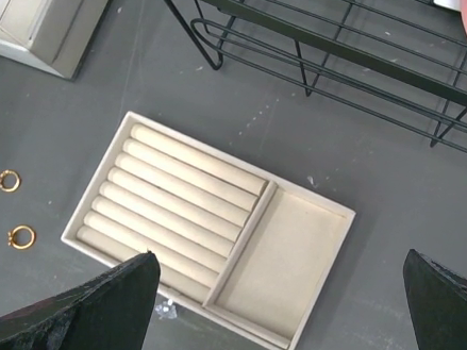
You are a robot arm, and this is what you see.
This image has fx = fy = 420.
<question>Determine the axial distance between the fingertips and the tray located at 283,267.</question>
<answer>12 centimetres</answer>
